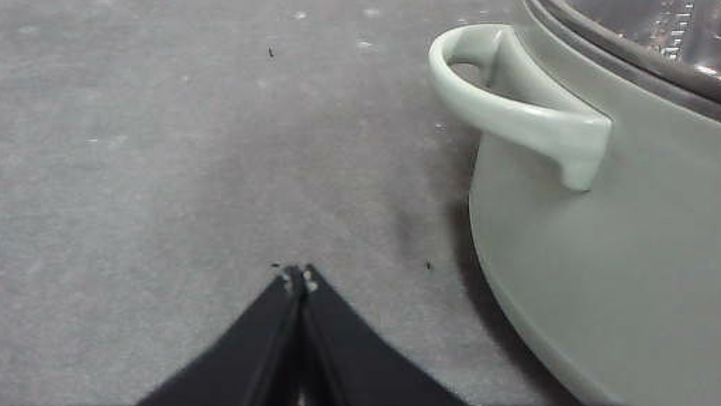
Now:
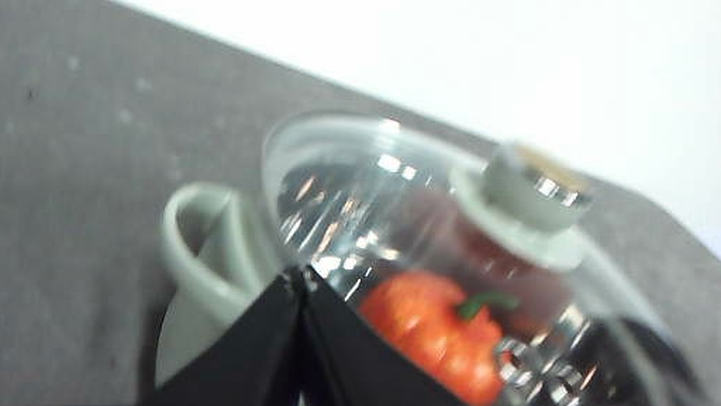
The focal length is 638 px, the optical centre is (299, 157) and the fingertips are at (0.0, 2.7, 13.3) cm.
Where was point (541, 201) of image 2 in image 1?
out of view
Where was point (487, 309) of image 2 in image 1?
out of view
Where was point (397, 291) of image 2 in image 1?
out of view
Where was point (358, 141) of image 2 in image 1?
out of view
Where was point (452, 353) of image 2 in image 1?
out of view
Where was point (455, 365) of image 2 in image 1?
out of view
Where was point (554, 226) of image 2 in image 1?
out of view
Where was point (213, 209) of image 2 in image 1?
[487, 45]
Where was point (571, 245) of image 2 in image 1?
out of view
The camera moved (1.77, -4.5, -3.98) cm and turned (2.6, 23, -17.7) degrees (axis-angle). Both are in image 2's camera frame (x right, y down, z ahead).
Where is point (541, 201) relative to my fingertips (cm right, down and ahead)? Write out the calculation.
Same point in image 1: out of view, so can't triangulate
Estimated depth ≈ 26.9 cm
Right of the camera = (x - centre x) * depth / focal length = (541 - 299) * 26.9 / 638 = 10.2 cm
Down from the camera = (y - centre y) * depth / focal length = (201 - 157) * 26.9 / 638 = 1.9 cm
Offset = (right, down, depth) - fingertips = (10.2, 1.9, 26.9) - (0.0, 2.7, 13.3) = (10.2, -0.8, 13.6) cm
If I closed now, would that point be between the fingertips? no
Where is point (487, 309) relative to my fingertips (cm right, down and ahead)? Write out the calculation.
Same point in image 1: out of view, so can't triangulate
Estimated depth ≈ 32.7 cm
Right of the camera = (x - centre x) * depth / focal length = (487 - 299) * 32.7 / 638 = 9.6 cm
Down from the camera = (y - centre y) * depth / focal length = (309 - 157) * 32.7 / 638 = 7.8 cm
Offset = (right, down, depth) - fingertips = (9.6, 7.8, 32.7) - (0.0, 2.7, 13.3) = (9.6, 5.1, 19.4) cm
If I closed now, would that point be between the fingertips? no
